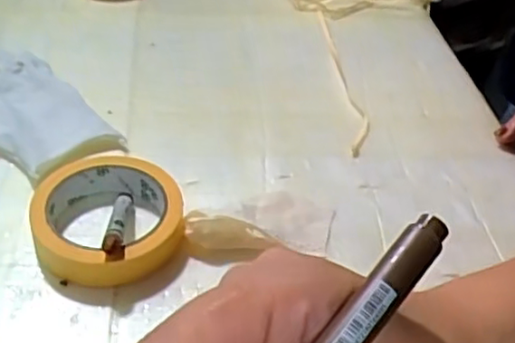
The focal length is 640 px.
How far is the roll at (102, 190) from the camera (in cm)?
43.7
